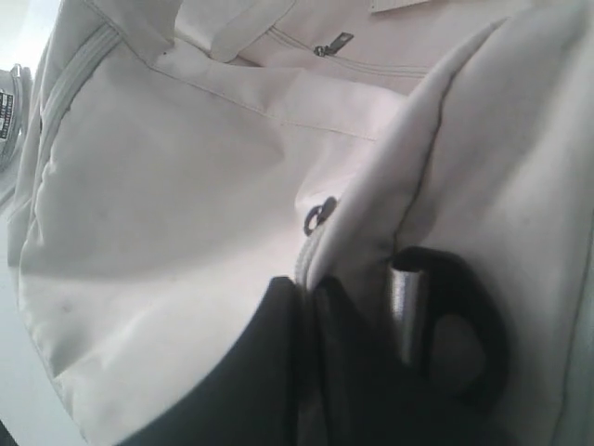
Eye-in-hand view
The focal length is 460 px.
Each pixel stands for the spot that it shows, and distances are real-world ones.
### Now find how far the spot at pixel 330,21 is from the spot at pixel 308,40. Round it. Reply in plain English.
Roughly 1 in.

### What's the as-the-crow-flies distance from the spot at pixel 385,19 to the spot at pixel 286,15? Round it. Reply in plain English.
I get 3 in.

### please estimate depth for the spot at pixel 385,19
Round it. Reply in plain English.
The depth is 14 in.

